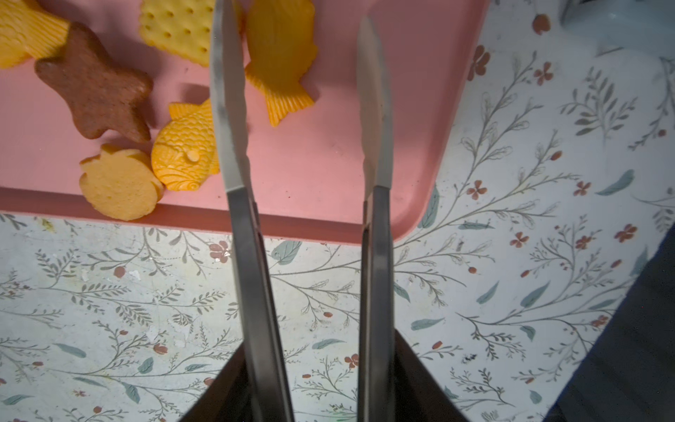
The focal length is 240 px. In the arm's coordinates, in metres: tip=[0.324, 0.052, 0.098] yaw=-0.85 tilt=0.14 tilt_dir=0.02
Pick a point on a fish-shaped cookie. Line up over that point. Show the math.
Fish-shaped cookie: at (182, 161)
Spot straight below the gripper: (319, 245)
Error right in the picture ~ -0.077 m
Error up in the picture ~ 0.057 m
Picture right, in the arm's axes = (cos(yaw), sin(yaw)) = (cos(-0.85), sin(-0.85)) = (0.660, -0.751)
Picture up, in the arm's axes = (-sin(yaw), cos(yaw)) = (0.751, 0.660)
Move = error right * picture right + error up * picture up = -0.077 * (0.660, -0.751) + 0.057 * (0.751, 0.660) = (-0.008, 0.095) m
New position = tip + move = (0.324, 0.052) + (-0.008, 0.095) = (0.316, 0.147) m
Distance to move = sqrt((-0.008)**2 + 0.095**2) = 0.095 m
Lined up already (within 0.02 m)? 0.095 >= 0.02, so no
